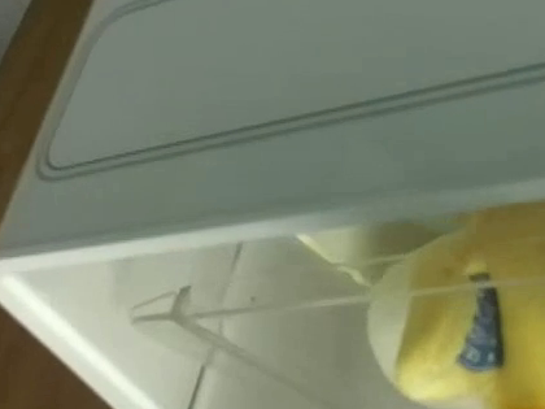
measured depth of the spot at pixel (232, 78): 0.199 m
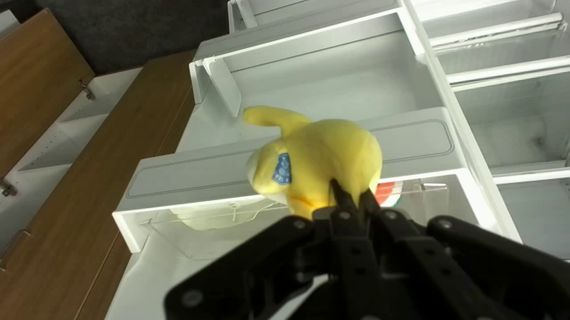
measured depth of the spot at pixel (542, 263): 0.099 m
